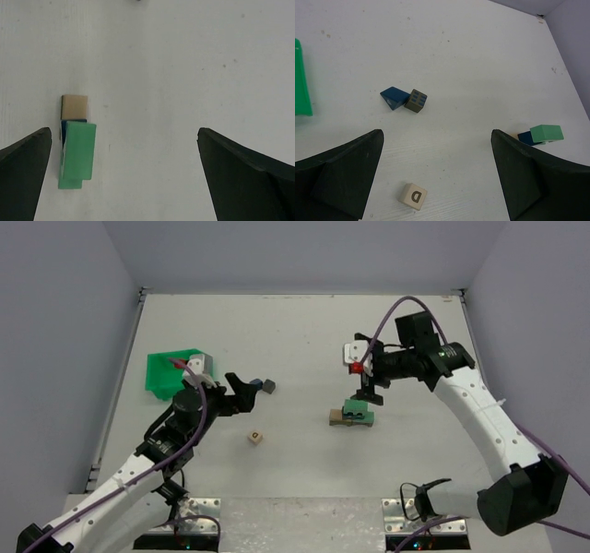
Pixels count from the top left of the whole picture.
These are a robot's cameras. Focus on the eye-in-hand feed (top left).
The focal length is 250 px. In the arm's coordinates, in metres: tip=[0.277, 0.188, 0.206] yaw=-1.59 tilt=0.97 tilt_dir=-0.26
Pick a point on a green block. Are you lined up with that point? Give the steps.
Green block: at (77, 147)
Spot straight below the gripper: (84, 119)
Error right in the image ≈ -0.014 m
Error up in the image ≈ -0.026 m
Image right, in the arm's axes = (cos(yaw), sin(yaw)) = (cos(-1.59), sin(-1.59)) = (-0.019, -1.000)
Image up, in the arm's axes = (-sin(yaw), cos(yaw)) = (1.000, -0.019)
Move = error right · image right + error up · image up = -0.014 · (-0.019, -1.000) + (-0.026) · (1.000, -0.019) = (-0.026, 0.014) m
Goal = tip + move = (0.277, 0.188) + (-0.026, 0.014) = (0.251, 0.202) m
Distance to move = √((-0.026)² + 0.014²) = 0.030 m
Lined up (within 0.02 m)? 0.030 ≥ 0.02, so no
